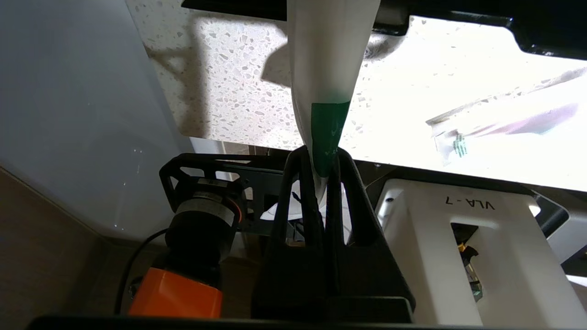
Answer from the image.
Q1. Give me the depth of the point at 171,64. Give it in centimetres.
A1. Its depth is about 20.8 centimetres.

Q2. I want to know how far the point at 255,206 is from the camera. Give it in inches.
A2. Estimated at 17.2 inches.

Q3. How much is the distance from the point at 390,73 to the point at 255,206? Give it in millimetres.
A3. Around 295 millimetres.

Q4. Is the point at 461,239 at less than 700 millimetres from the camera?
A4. yes

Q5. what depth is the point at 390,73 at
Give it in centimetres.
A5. Around 19.3 centimetres.

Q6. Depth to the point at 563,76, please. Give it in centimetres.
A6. It's 17.9 centimetres away.

